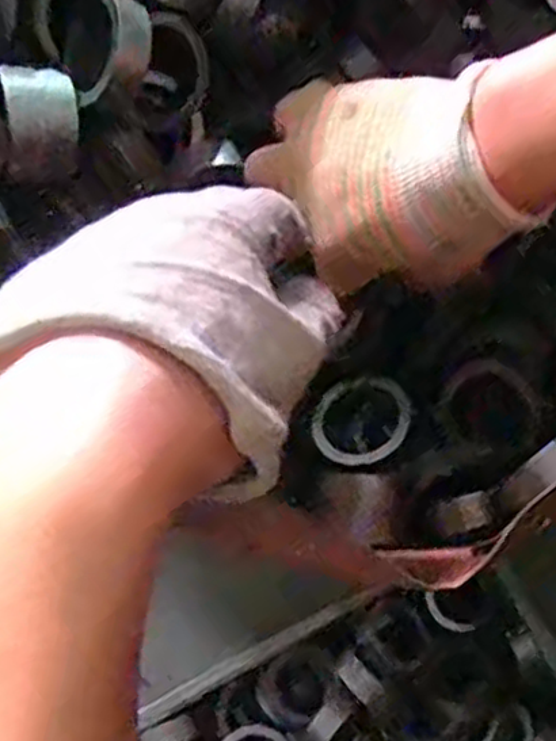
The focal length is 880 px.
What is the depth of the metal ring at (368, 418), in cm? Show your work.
Opposite edges: (308, 423), (413, 423)
True span ≈ 5.5 cm
Apparent span = 413 - 308 = 105 px
Depth = focal length · true span / apparent span = 880 · 5.5 / 105 = 46.1 cm
